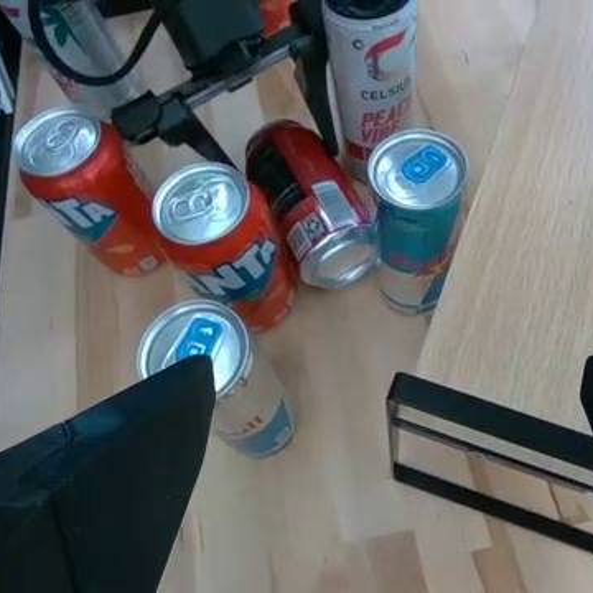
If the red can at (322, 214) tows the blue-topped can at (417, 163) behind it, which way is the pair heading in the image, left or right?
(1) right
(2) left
(2) left
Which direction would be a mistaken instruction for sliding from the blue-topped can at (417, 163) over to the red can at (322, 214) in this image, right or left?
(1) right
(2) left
(1) right
